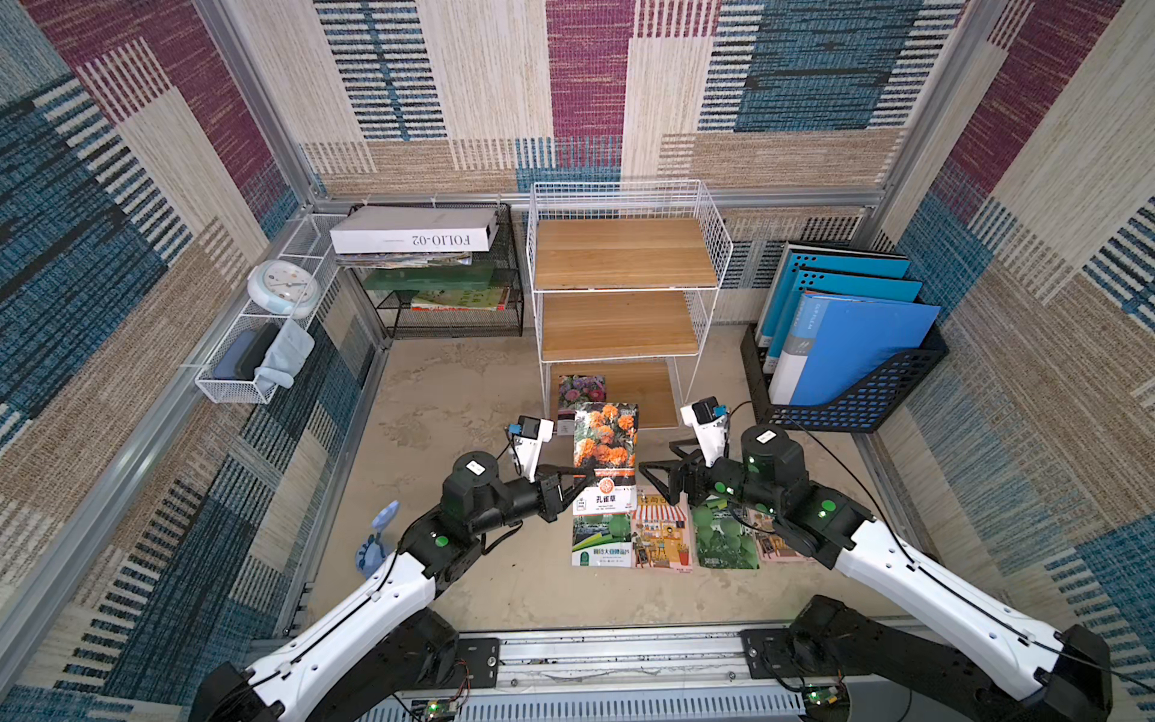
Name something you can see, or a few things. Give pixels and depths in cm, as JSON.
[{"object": "white folio box", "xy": [360, 228], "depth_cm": 84.1}, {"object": "black file holder", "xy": [865, 403], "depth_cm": 94.0}, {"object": "red green book", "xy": [481, 299], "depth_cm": 102.8}, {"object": "white round clock", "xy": [284, 288], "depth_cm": 76.5}, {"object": "green book in tray", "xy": [477, 277], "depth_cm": 103.3}, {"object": "dark blue case", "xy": [246, 351], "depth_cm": 66.2}]
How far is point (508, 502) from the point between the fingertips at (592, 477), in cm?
14.4
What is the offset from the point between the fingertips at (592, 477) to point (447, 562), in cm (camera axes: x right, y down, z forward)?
-17.8, 6.6, -16.1
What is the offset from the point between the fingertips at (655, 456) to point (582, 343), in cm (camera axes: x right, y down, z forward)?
-11.7, -19.0, 13.5
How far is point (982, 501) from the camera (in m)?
0.769
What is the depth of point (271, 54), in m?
0.759
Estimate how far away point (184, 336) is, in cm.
65.6
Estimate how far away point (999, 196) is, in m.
0.717
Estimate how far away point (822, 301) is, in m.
0.846
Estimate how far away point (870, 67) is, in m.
0.792
